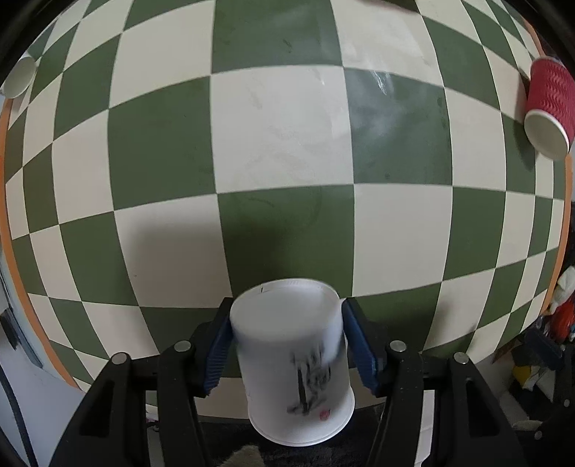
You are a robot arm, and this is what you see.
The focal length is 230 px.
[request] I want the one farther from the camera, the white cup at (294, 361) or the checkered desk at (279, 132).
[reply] the checkered desk
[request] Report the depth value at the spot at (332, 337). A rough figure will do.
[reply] 0.09 meters
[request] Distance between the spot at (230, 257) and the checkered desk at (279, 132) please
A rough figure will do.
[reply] 0.09 meters
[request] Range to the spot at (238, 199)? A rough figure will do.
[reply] 0.14 meters
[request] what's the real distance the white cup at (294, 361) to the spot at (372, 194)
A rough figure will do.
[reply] 0.11 meters
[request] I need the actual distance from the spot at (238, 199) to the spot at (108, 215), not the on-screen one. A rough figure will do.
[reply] 0.11 meters
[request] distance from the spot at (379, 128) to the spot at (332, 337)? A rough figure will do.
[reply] 0.13 meters
